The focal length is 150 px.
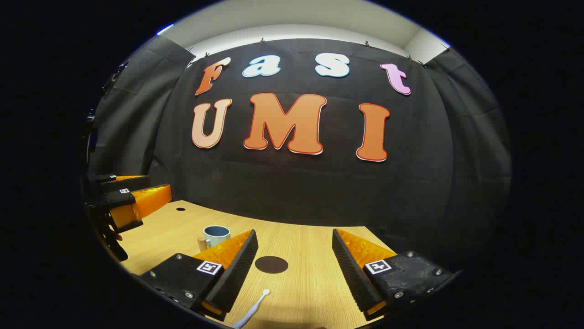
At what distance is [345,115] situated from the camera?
0.581 m

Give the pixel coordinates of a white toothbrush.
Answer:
(252,310)

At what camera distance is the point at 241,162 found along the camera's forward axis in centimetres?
66.1

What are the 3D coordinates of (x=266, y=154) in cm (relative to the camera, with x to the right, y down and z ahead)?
(-11.9, -7.1, 64.2)

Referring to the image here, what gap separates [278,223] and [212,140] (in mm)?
579

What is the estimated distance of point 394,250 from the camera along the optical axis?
577 millimetres

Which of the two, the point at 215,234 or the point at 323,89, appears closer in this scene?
the point at 215,234

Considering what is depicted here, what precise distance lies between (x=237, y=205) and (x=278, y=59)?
0.943m

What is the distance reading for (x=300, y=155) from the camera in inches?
24.56

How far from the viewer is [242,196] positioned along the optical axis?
0.679 metres

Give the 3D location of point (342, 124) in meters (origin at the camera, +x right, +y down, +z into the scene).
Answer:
(0.213, -0.215, 0.586)

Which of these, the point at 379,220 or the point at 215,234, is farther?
the point at 379,220

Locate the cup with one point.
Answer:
[214,236]

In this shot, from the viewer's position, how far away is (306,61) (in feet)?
1.929

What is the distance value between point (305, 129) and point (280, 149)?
0.147 metres

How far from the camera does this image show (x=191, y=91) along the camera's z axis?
25.70 inches

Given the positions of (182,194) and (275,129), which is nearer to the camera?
(275,129)

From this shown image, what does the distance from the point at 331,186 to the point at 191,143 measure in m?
0.793

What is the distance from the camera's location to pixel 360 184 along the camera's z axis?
1.983ft

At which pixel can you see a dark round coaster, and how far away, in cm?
(271, 264), 32.9 cm
